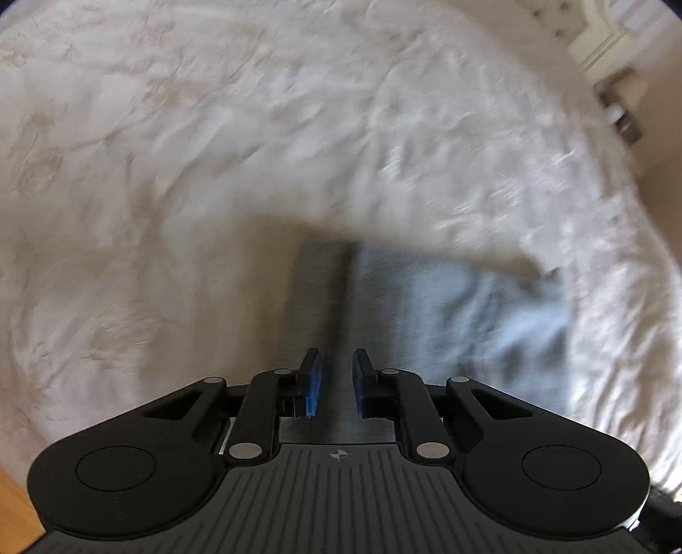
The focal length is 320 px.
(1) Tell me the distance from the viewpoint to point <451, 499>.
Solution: The camera is 4.7 centimeters from point <451, 499>.
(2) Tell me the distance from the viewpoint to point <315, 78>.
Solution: The camera is 31.9 centimeters from point <315, 78>.
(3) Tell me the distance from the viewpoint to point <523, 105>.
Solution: The camera is 50.7 centimeters from point <523, 105>.
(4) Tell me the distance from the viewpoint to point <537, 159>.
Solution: The camera is 44.0 centimeters from point <537, 159>.
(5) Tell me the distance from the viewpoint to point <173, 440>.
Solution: The camera is 6.1 centimeters from point <173, 440>.
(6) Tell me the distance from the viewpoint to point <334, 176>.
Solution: The camera is 28.3 centimeters from point <334, 176>.
